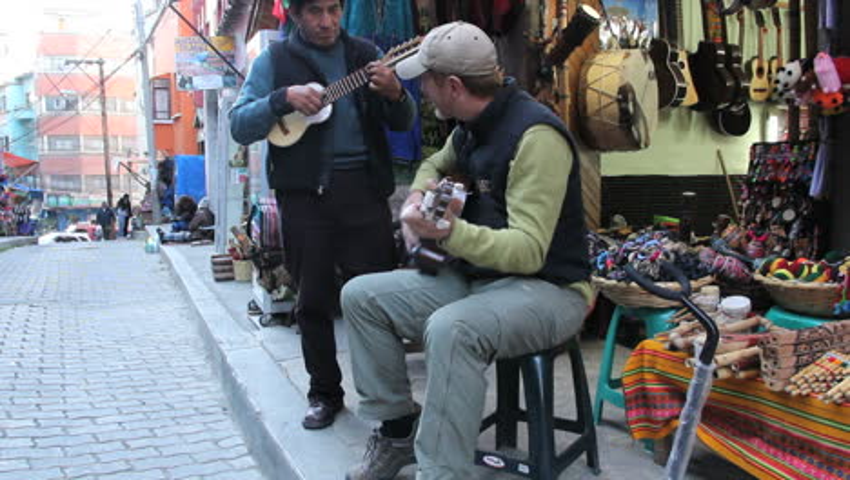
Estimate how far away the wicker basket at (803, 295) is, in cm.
280.0
